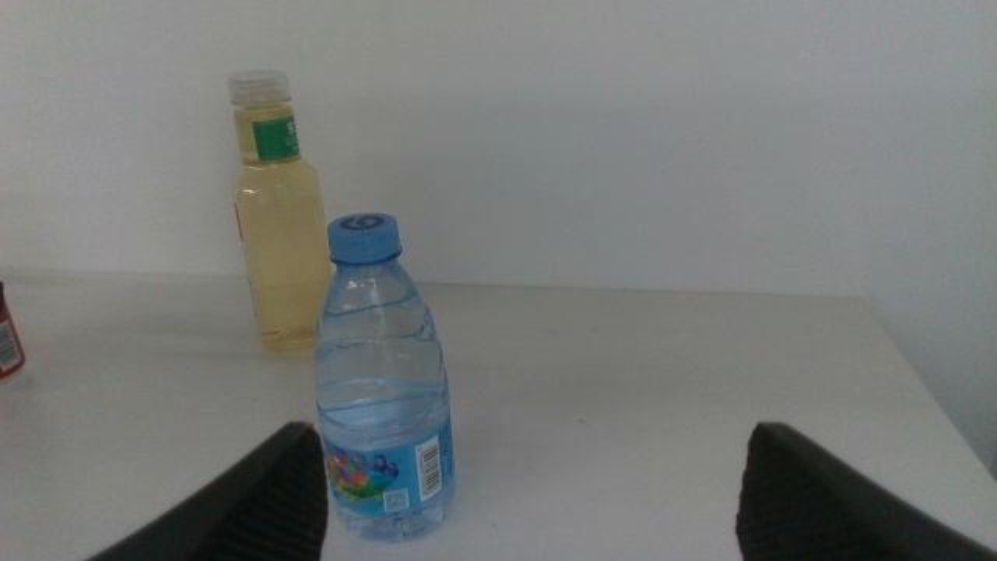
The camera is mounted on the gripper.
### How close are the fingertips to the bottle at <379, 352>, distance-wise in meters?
0.209

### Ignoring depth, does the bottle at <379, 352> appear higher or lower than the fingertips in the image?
higher

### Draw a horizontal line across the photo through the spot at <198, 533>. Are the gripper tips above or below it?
above

